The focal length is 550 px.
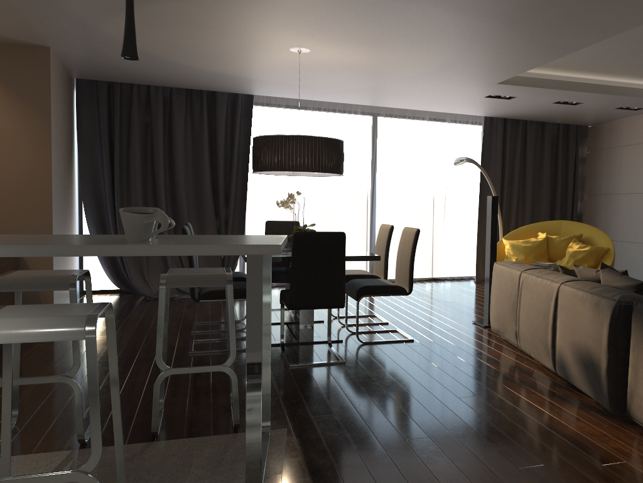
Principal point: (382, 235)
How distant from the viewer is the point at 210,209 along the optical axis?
705 centimetres

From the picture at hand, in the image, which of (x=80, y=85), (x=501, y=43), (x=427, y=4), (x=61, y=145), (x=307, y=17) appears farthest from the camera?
(x=80, y=85)

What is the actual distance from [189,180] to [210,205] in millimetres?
400

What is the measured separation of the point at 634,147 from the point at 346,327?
209 inches

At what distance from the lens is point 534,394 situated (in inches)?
136

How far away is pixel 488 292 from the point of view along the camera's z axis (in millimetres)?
5424

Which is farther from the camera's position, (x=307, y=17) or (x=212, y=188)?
(x=212, y=188)

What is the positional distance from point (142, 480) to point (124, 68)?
15.3ft

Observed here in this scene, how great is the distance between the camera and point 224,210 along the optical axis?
7148 mm

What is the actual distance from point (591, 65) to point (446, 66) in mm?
1734

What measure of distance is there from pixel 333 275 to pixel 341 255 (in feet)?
0.51

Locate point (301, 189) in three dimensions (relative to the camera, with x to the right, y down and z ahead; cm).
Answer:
(-113, -65, 772)

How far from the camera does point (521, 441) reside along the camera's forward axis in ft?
9.02

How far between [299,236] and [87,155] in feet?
13.4

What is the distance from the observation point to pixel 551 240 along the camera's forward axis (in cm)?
706

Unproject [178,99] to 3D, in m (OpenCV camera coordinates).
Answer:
(-2.51, -1.68, 6.80)

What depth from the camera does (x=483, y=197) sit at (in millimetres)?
8442

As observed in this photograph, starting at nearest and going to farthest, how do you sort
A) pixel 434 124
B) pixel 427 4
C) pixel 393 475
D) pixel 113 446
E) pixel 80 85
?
1. pixel 393 475
2. pixel 113 446
3. pixel 427 4
4. pixel 80 85
5. pixel 434 124

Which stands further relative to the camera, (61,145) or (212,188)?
(212,188)

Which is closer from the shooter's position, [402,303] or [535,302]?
[535,302]

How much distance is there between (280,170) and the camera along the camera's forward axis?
452 centimetres

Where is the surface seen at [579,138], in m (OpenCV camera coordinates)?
(3.22, -1.58, 9.00)

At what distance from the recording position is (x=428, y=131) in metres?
8.42
